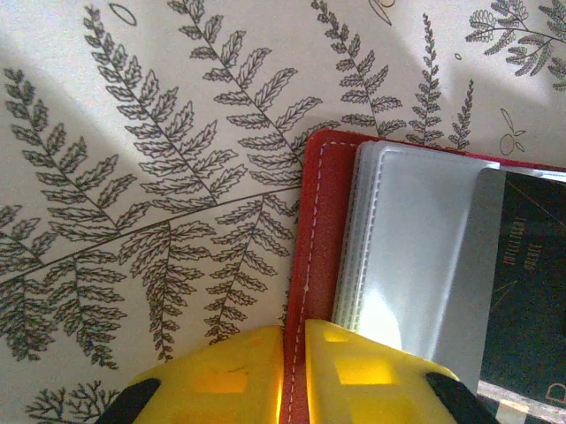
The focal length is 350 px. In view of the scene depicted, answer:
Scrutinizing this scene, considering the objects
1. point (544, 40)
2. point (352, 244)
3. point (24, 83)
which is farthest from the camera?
point (544, 40)

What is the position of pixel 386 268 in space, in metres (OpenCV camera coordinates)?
(0.027, 0.015, 0.092)

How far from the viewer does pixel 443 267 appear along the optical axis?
0.339 feet

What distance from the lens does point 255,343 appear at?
0.08m

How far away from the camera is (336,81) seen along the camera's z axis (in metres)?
0.09

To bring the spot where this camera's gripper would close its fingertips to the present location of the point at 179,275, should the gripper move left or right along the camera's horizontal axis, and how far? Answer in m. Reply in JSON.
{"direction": "left", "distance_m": 0.026}

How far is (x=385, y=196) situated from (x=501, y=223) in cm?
4.0

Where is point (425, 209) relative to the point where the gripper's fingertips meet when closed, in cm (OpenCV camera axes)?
(3.7, -3.5, 0.1)

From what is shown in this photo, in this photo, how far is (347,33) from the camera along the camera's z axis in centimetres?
9.0

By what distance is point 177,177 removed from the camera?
0.248 ft

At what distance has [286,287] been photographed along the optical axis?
3.63 inches

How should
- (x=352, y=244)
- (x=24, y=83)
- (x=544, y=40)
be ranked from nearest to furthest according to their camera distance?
(x=24, y=83), (x=352, y=244), (x=544, y=40)

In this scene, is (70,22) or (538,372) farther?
(538,372)

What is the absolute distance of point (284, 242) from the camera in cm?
9.0

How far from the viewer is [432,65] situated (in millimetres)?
105

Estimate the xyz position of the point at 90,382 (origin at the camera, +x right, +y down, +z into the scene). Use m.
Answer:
(-0.042, 0.036, 0.073)

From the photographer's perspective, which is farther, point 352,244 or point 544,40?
point 544,40

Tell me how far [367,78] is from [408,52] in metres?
0.02

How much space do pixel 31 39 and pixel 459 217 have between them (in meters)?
0.11

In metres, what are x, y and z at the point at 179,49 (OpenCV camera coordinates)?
(-0.022, -0.034, 0.072)

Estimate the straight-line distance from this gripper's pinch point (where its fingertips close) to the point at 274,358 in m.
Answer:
0.02

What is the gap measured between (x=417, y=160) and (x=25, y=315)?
0.09 meters

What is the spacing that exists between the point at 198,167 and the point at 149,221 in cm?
1.6

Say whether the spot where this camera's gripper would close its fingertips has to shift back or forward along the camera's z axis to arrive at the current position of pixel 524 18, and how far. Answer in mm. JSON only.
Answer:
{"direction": "forward", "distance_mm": 28}

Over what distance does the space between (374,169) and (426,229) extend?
26 millimetres

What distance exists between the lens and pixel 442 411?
2.08 inches

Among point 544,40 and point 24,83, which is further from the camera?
point 544,40
